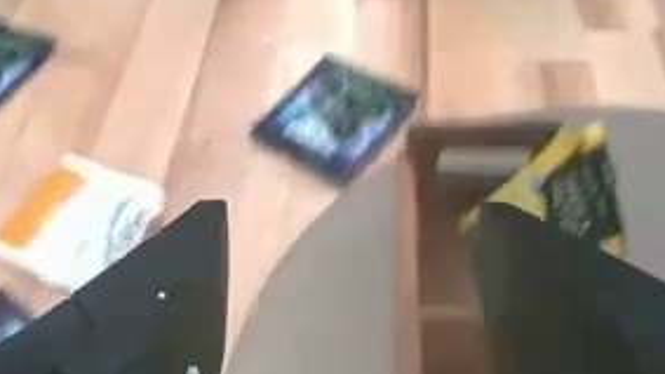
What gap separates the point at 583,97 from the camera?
0.431 m

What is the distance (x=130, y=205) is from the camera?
0.388 meters

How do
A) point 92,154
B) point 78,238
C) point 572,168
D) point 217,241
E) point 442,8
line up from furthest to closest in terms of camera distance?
point 442,8, point 92,154, point 78,238, point 572,168, point 217,241

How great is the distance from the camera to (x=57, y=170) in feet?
1.346

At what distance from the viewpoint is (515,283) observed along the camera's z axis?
9.5cm

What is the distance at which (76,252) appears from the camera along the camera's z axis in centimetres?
37.4

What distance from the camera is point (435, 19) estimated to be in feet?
1.568

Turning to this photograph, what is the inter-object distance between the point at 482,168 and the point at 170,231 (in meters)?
0.269

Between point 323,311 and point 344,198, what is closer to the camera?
point 323,311

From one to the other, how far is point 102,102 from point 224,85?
0.242ft

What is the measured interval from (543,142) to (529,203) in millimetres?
29

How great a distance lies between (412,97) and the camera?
1.414 ft

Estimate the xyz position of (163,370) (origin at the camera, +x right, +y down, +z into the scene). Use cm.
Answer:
(-1.5, 1.6, 6.9)

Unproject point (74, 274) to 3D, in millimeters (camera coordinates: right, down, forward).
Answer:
(-125, 41, 367)

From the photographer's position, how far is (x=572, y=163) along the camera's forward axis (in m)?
0.320

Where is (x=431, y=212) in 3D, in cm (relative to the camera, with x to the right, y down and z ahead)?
(4.4, 1.1, 35.3)

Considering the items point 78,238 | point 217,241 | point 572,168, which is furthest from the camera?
point 78,238

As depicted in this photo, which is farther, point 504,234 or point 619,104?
point 619,104

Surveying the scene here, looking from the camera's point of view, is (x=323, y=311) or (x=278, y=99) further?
(x=278, y=99)

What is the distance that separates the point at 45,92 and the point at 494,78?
26.9 cm

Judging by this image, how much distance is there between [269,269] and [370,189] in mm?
68

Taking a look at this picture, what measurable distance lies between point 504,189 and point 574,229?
4.0 cm

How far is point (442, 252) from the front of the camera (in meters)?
0.349
